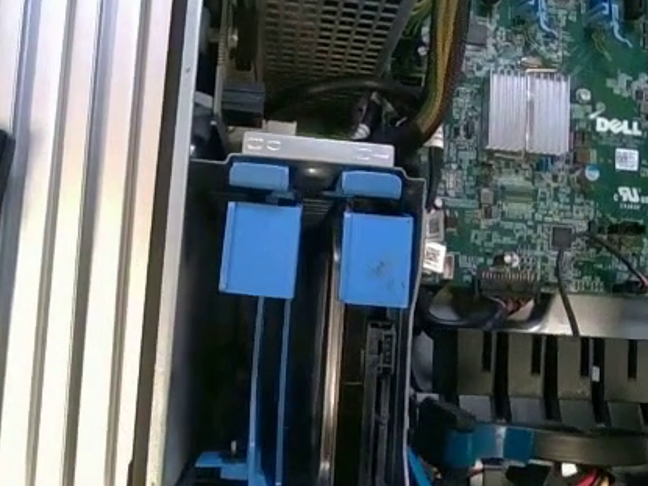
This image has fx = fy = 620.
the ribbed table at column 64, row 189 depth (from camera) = 33 cm
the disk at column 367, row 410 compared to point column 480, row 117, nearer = The disk at column 367, row 410
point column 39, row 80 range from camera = 33 cm
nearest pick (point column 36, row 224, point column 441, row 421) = Point column 441, row 421
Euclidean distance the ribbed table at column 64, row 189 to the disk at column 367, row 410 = 23 cm
